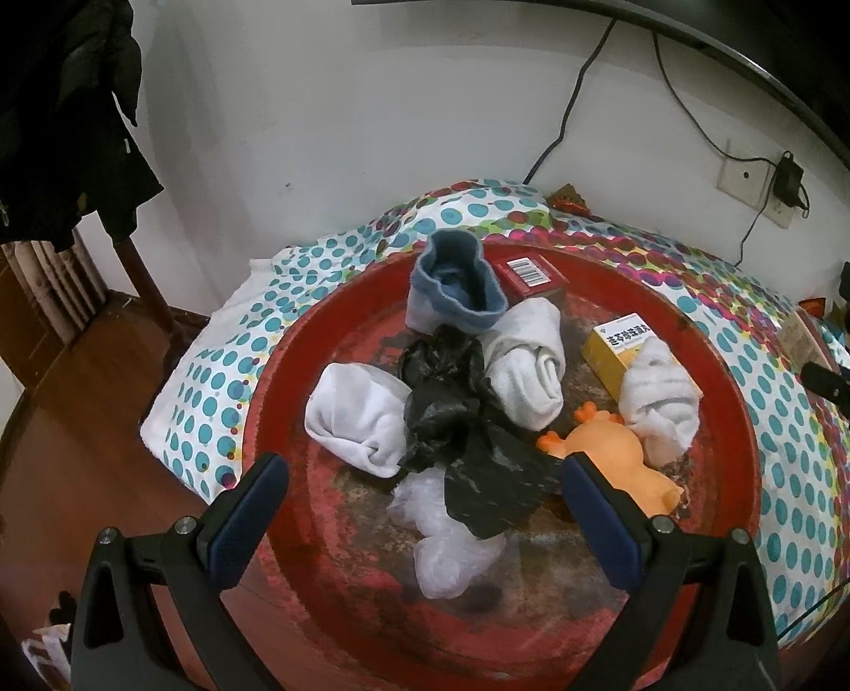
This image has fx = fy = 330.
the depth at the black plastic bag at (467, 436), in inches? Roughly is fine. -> about 5 inches
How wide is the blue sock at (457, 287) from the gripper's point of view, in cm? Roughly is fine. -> about 5 centimeters
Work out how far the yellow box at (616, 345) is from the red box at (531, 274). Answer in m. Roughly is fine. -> about 0.08 meters
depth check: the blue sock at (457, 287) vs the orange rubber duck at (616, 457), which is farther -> the blue sock
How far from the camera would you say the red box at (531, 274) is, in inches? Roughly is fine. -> about 9 inches
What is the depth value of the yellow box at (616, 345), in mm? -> about 196 millimeters
